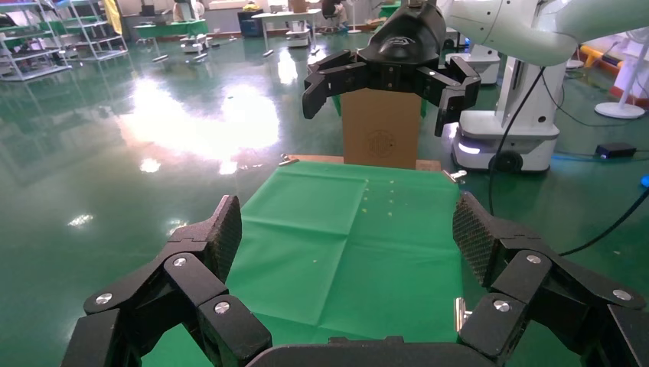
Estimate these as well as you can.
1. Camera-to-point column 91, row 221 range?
It's about 2.05 meters away.
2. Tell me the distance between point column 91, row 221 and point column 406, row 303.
2.13 meters
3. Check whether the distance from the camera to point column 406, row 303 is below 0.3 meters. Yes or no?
No
